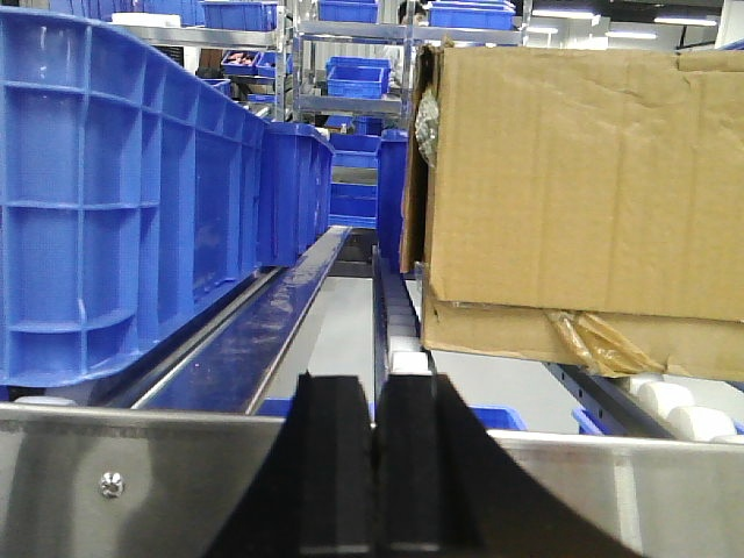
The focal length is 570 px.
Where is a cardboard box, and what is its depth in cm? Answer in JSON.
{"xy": [582, 185], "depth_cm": 35.0}
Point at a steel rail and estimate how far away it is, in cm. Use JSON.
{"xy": [129, 477], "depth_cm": 21.2}
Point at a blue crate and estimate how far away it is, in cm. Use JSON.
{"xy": [129, 198], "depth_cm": 29.0}
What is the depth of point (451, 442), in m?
0.089
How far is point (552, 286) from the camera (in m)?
0.359
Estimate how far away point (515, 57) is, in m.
0.344
